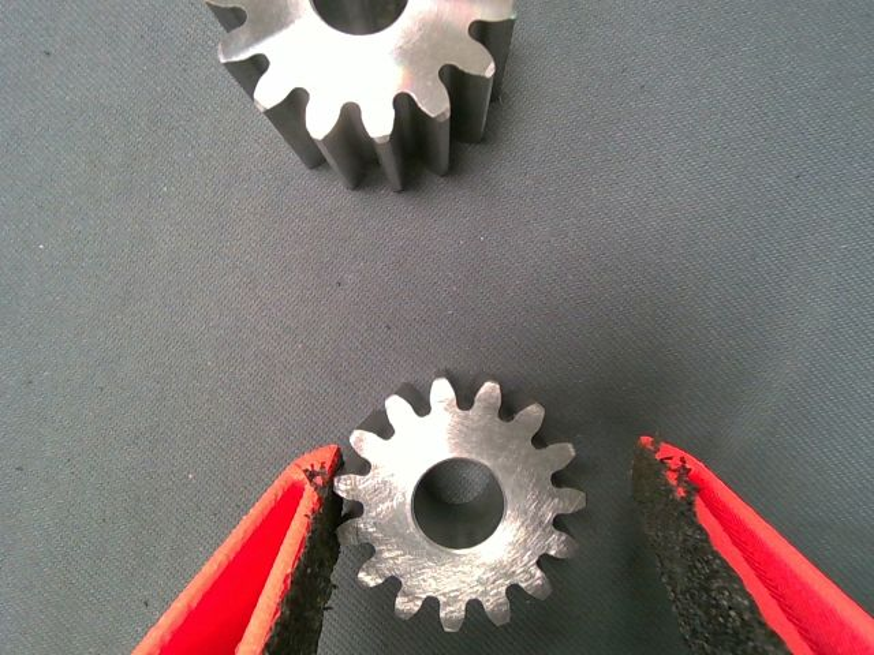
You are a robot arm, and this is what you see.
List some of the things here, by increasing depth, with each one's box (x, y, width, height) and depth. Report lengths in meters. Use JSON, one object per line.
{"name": "silver metal gear", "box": [206, 0, 309, 190], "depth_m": 0.076}
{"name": "silver metal gear", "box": [335, 378, 249, 254], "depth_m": 0.083}

